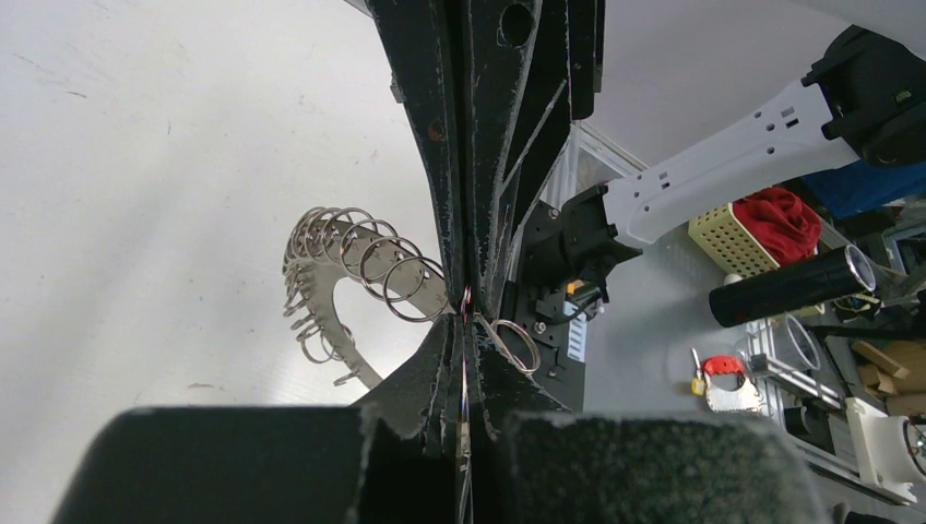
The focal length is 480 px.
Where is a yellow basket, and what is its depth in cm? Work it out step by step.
Position in the image: (719, 231)
Opposite edges: (713, 260), (748, 233)
Apparent span = √((748 - 713)² + (260 - 233)²) = 44 px
Physical span ≈ 7.6 cm
Distance from the camera = focal length × physical span / apparent span = 480 × 7.6 / 44 = 82.9 cm
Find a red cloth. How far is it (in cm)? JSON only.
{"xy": [773, 213], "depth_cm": 85.1}
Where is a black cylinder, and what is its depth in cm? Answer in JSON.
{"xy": [834, 275], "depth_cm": 64.7}
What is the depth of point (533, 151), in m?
0.169
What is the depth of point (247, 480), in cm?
3.1
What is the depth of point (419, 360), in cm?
10.2
